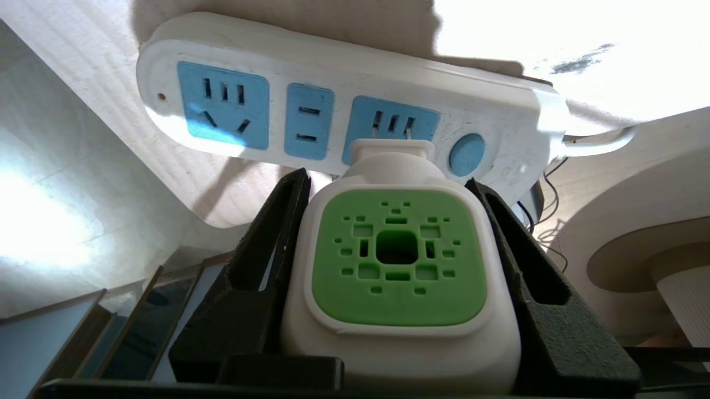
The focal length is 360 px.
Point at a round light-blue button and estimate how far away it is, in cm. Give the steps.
Position in the image: (466, 154)
Edge pixels: (455, 174), (478, 134)
Span in pixels = sqrt((478 - 455)^2 + (174 - 134)^2) = 46 px
Physical span ≈ 2.1 cm
Depth = focal length * physical span / span in pixels = 360 * 2.1 / 46 = 16.4 cm
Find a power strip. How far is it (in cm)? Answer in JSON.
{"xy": [332, 105], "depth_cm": 15.0}
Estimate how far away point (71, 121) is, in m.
1.16
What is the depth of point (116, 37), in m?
0.17
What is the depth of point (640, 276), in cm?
135.1
